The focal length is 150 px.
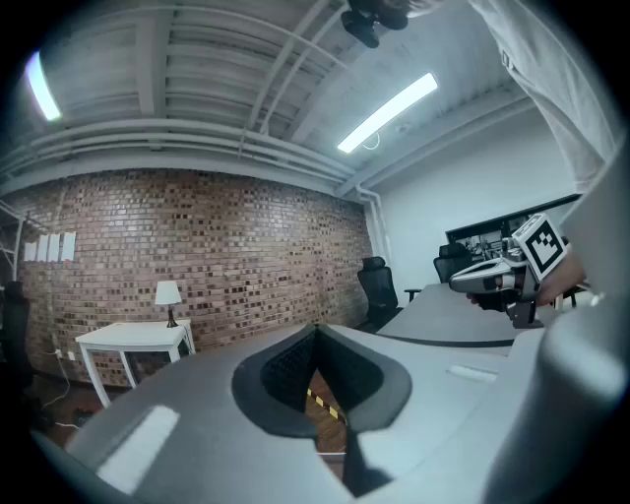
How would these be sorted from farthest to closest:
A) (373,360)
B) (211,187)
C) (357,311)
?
1. (357,311)
2. (211,187)
3. (373,360)

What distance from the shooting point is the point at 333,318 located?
2055mm

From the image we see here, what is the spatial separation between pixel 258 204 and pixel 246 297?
111.7cm

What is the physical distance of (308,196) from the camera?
223.2cm

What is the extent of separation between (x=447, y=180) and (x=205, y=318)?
3.568 m

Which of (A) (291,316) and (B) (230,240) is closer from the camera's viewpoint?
(B) (230,240)

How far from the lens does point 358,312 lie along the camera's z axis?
2.384m

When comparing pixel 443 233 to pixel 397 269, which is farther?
pixel 397 269

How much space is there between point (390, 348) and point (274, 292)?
1.714 meters

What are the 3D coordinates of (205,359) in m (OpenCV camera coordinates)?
(-0.063, 0.062, 0.062)

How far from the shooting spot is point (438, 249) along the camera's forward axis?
1.889 m

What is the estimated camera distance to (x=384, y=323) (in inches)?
57.73

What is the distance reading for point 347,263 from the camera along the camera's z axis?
245.1cm

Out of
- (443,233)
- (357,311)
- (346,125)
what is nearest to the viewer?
(346,125)

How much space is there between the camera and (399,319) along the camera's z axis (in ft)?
2.329

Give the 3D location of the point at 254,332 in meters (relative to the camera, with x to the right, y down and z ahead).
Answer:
(-0.656, 0.863, 1.422)

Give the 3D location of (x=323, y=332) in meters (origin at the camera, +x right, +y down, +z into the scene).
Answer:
(0.006, 0.057, 0.099)

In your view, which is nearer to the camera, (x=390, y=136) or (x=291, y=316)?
(x=291, y=316)

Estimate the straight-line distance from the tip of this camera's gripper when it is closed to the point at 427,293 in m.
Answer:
1.348

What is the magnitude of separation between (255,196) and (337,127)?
1.494 m

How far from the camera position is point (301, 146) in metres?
1.997

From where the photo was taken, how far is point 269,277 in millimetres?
1653

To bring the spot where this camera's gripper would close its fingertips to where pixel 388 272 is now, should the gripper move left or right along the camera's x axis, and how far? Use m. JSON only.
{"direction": "right", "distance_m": 0.986}

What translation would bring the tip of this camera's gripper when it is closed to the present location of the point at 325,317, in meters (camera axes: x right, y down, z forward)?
(0.130, 0.864, 1.872)

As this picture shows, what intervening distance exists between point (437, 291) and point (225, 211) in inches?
87.48

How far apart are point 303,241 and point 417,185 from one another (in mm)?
2106

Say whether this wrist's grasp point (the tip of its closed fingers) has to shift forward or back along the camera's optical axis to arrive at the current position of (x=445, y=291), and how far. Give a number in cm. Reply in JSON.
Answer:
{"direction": "forward", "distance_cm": 81.3}
